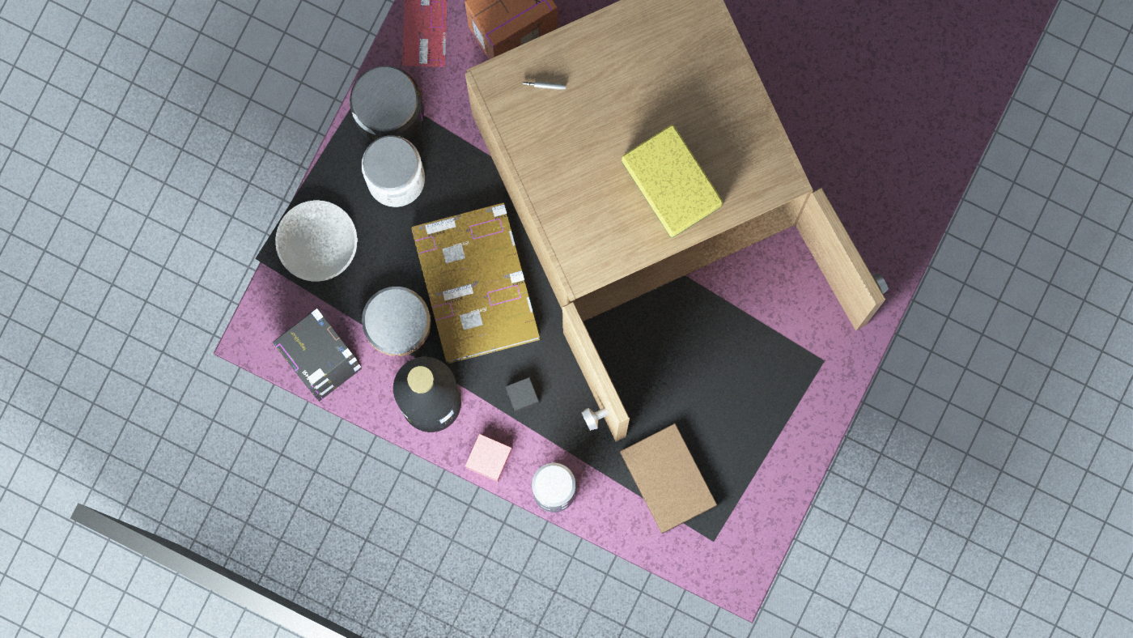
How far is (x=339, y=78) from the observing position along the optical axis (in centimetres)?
493.8

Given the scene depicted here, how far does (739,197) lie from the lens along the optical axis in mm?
3997

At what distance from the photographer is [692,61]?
4.015 m

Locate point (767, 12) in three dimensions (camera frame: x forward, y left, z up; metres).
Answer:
(4.309, -0.255, 0.388)

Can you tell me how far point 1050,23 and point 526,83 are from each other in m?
1.211

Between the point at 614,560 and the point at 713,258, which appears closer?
the point at 713,258

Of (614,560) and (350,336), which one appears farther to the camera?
(614,560)

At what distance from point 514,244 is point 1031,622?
1081mm

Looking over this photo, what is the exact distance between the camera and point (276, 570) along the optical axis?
4858 mm

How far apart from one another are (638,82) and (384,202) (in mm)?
413

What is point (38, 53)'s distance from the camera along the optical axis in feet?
16.218

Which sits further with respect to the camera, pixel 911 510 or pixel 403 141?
pixel 911 510

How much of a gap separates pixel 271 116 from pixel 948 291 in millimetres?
1010

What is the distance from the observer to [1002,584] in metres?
4.854

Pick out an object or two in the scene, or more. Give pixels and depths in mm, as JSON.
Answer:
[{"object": "jar", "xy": [386, 104], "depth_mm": 4191}, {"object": "box", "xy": [668, 478], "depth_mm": 4215}]

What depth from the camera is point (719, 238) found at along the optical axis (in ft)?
14.007

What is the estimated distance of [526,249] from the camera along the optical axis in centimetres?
427.4

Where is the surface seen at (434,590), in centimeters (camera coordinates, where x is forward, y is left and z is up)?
(485.4, 18.9, -38.7)
